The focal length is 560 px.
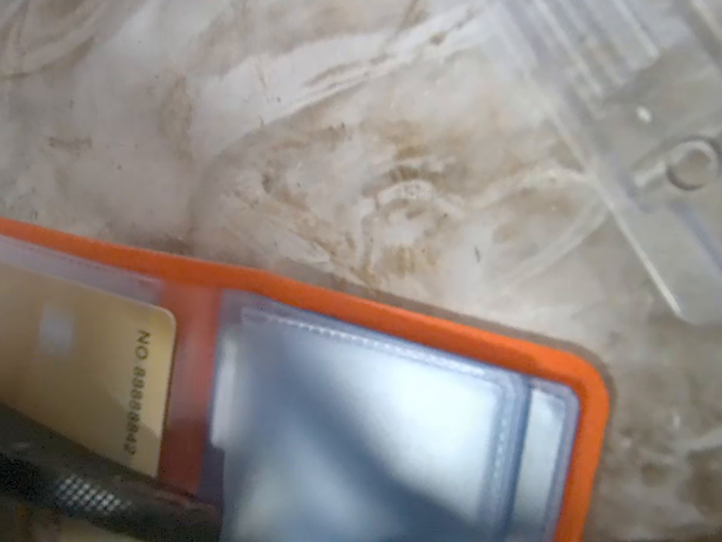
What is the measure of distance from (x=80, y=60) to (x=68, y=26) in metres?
0.010

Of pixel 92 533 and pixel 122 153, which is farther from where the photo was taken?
pixel 122 153

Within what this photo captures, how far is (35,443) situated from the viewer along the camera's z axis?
0.355 feet

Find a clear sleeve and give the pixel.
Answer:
[359, 453]

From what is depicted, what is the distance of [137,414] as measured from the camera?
0.116 m

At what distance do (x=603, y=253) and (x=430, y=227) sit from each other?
0.099 ft

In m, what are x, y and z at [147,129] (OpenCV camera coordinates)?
(-0.051, -0.031, 0.139)

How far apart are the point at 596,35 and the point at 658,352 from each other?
47 millimetres

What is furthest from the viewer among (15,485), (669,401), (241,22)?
(241,22)

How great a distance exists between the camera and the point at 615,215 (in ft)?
0.281

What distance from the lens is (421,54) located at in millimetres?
103

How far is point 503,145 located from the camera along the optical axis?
95 millimetres

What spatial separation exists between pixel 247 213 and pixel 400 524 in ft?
0.221

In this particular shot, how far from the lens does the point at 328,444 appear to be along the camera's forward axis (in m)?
0.103

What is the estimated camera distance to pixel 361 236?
0.356 ft

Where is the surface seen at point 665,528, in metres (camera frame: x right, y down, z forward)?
(0.047, 0.037, 0.081)

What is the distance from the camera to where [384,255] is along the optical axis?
0.347ft

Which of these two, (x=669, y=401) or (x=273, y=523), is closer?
(x=669, y=401)
